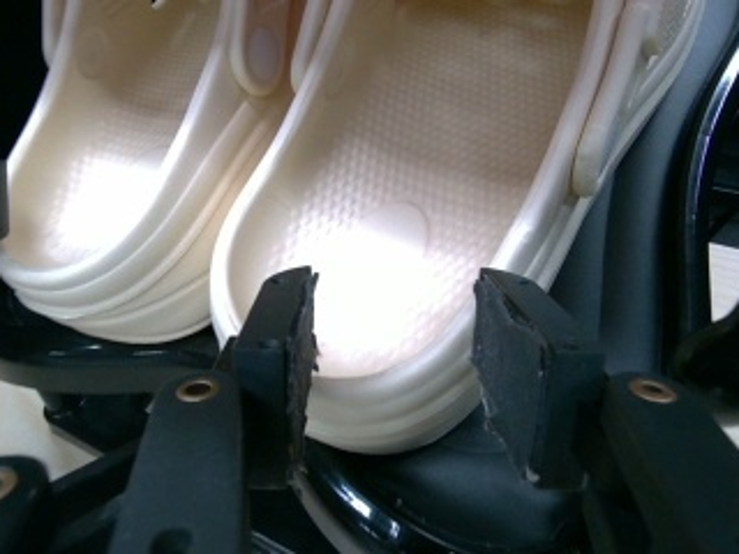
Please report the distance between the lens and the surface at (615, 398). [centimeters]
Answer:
It's roughly 6.8 centimeters from the lens.
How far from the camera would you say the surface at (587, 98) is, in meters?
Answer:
It's 0.123 meters away.
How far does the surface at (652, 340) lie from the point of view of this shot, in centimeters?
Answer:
Roughly 15.8 centimeters from the viewpoint.
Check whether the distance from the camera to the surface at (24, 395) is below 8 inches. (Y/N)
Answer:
N
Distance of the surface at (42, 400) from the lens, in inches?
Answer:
Roughly 10.3 inches.
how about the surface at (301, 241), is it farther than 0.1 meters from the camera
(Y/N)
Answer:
Y
